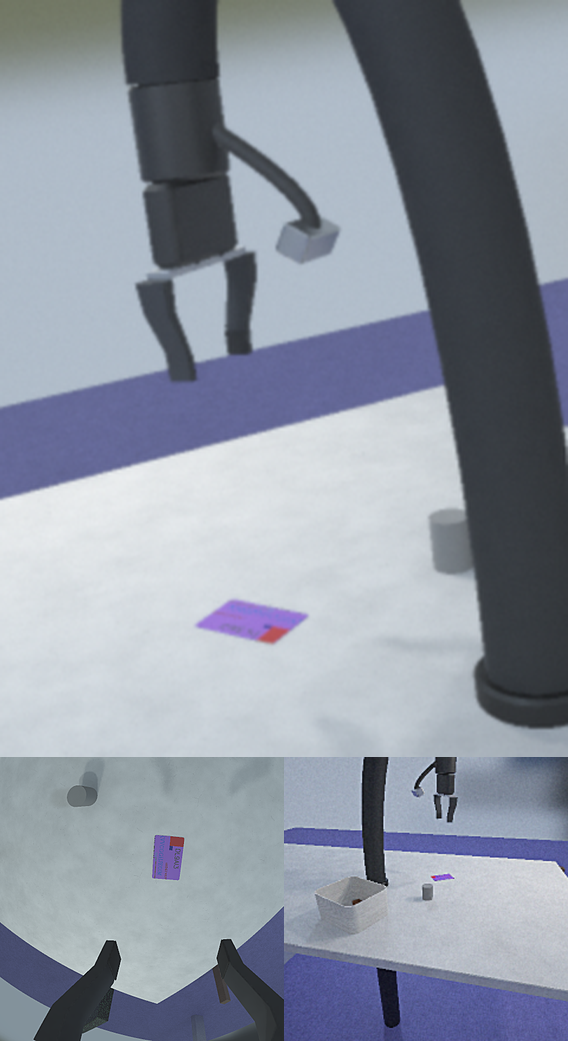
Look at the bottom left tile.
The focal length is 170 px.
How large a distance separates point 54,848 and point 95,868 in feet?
0.347

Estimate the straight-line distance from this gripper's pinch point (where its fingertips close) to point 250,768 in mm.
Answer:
330

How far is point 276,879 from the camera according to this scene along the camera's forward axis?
0.977 feet

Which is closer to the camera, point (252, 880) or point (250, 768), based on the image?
point (250, 768)

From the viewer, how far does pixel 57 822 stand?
298 mm

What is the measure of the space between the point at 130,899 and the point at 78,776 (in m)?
0.274

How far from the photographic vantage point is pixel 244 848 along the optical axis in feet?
0.913

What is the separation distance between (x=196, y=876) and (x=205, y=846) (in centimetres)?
6.3

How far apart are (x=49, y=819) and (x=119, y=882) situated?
0.667 feet

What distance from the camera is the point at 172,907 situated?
1.204 feet

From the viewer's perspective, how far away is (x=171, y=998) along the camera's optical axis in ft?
6.930

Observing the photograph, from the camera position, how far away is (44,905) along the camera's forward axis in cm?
41.1

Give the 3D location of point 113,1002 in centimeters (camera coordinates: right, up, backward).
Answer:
(-50.1, -163.4, -237.4)

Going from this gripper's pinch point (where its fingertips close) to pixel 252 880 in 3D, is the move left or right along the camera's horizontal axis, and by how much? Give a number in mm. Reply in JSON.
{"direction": "right", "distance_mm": 213}

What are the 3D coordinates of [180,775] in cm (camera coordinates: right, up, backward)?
(5.7, 21.0, -23.2)

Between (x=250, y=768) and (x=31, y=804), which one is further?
(x=31, y=804)

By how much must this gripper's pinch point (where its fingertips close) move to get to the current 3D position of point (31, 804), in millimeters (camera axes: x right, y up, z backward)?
(-265, 236, -161)

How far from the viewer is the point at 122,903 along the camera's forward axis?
0.376m

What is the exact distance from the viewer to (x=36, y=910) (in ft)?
1.395

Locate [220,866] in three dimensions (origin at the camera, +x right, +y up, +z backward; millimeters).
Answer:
(151, 65, -305)

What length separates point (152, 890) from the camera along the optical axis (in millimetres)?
352

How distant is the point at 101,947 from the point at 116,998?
2.281 meters

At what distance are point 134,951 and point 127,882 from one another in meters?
0.203
